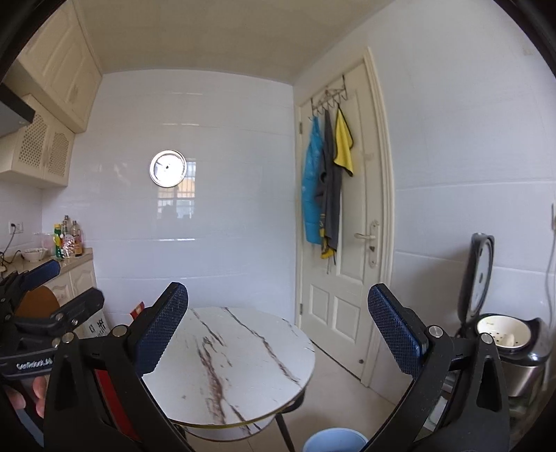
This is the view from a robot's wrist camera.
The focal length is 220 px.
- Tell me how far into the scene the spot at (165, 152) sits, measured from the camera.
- 142 centimetres
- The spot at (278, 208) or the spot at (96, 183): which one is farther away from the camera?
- The spot at (278, 208)
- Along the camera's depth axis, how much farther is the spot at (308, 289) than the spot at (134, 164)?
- 39 centimetres
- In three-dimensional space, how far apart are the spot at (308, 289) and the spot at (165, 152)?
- 158 centimetres
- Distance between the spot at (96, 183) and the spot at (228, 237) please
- 118 centimetres
